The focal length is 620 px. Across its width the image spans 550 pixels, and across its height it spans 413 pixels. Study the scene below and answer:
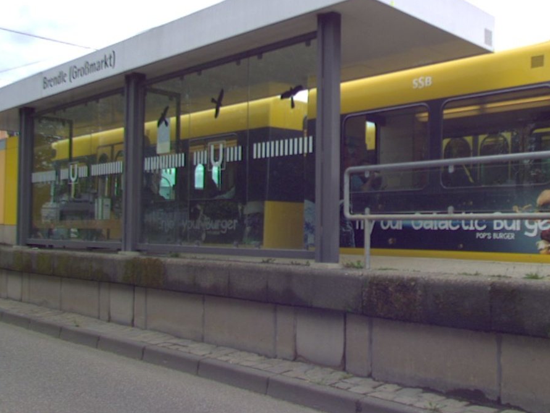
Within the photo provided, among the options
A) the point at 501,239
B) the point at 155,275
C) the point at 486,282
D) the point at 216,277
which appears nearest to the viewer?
the point at 486,282

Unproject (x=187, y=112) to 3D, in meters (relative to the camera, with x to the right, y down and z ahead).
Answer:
(-1.47, -1.59, 10.92)

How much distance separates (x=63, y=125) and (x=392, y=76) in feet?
20.5

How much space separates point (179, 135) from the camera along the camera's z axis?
11.9 meters

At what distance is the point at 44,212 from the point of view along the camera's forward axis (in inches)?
452

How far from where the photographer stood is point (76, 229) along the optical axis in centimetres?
970

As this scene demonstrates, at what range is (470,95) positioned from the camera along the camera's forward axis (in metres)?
7.23

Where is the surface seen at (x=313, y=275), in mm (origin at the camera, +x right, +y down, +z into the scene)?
(348, 588, 5432)

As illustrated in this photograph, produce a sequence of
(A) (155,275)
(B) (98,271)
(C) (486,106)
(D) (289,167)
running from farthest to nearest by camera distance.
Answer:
(D) (289,167) > (C) (486,106) > (B) (98,271) > (A) (155,275)

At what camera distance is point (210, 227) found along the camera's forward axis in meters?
11.0

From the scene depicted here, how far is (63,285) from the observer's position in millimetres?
9494

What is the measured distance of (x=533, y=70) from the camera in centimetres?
672

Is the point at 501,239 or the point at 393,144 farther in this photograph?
the point at 393,144

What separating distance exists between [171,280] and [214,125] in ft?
15.1

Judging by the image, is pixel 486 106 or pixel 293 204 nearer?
pixel 486 106

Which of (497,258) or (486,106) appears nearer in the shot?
(497,258)

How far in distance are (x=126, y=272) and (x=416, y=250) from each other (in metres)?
3.61

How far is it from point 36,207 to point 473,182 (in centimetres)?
774

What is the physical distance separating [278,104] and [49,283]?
4.42m

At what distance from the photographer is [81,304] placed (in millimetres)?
8968

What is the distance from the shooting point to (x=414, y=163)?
496 centimetres

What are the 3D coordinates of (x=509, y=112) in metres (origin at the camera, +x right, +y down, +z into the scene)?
(3.58, -1.40, 9.07)

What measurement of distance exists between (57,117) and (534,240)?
8.60 metres
